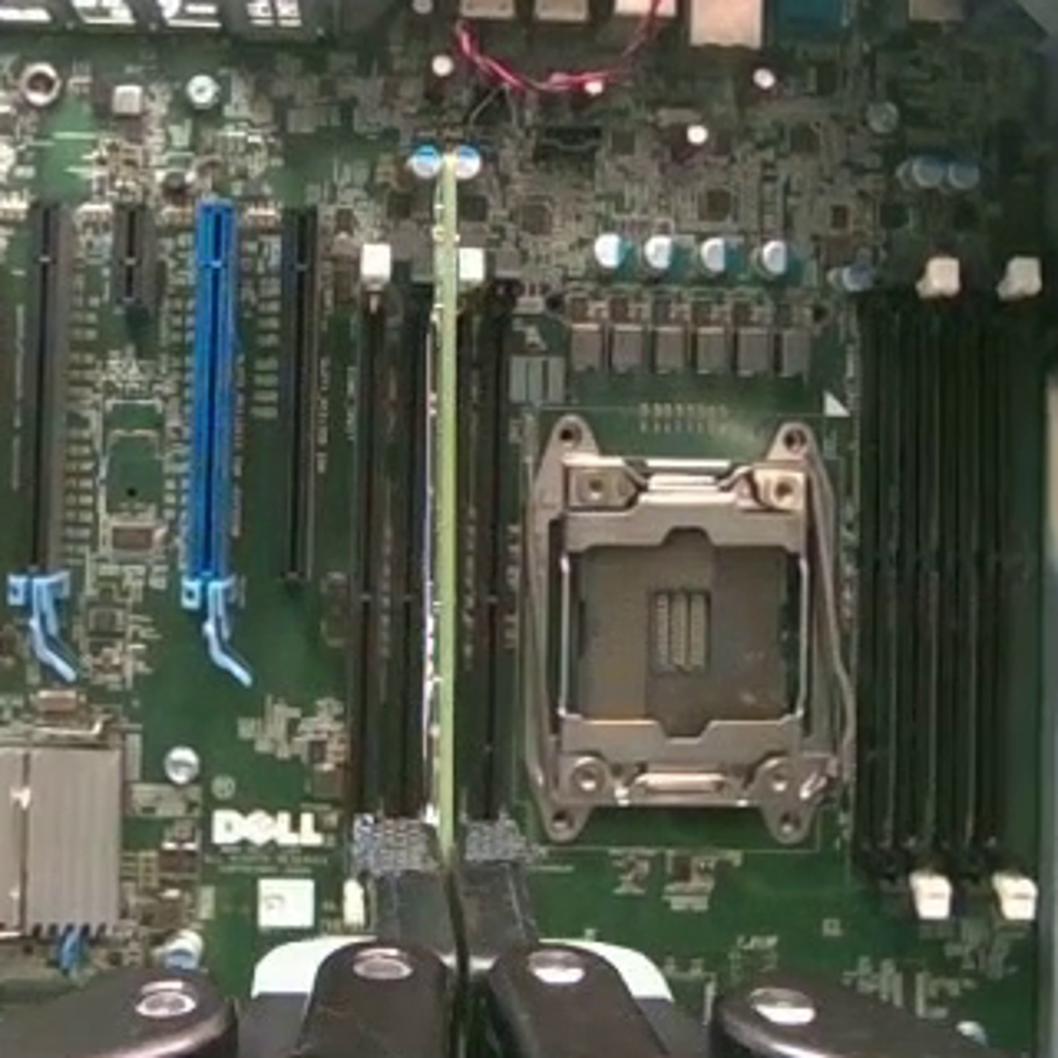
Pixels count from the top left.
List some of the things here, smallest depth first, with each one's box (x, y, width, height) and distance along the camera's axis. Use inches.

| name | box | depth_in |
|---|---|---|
| blue expansion slot | [182, 202, 69, 482] | 12.3 |
| black RAM slot | [387, 281, 46, 536] | 12.4 |
| black RAM slot | [347, 301, 40, 512] | 12.4 |
| black RAM slot | [450, 281, 69, 539] | 12.5 |
| black RAM slot | [20, 202, 53, 370] | 12.5 |
| black RAM slot | [281, 208, 40, 377] | 12.5 |

